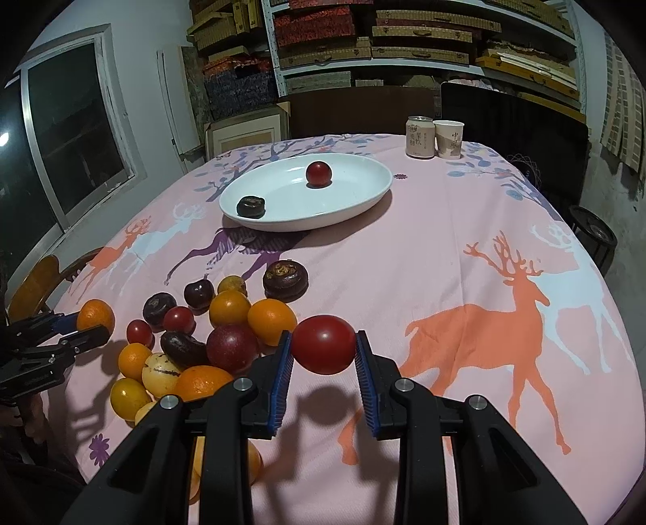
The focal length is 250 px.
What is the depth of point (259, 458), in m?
0.117
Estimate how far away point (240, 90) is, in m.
1.258
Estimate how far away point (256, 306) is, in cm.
18.4
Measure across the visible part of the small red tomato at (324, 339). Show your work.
Actual size ≈ 2.9 cm
Endpoints: (324, 314), (324, 374)
Size in the image = 374 - 314 = 60 px
